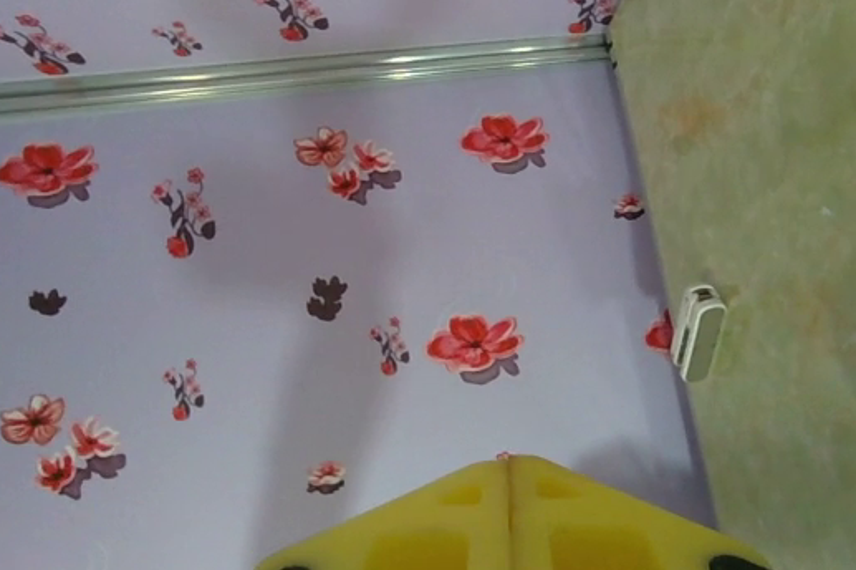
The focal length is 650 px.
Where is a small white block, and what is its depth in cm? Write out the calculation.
Location: (699, 332)
Endpoints: (674, 326), (718, 339)
Size in the image = √((718 − 674)² + (339 − 326)²) = 46 px
True size ≈ 4.5 cm
Depth = focal length × true size ÷ size in the image = 650 × 4.5 ÷ 46 = 63.6 cm
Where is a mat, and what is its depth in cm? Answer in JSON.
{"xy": [823, 385], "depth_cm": 47.1}
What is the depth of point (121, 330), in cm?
76.5
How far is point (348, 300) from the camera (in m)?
0.803
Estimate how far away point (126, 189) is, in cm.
80.7
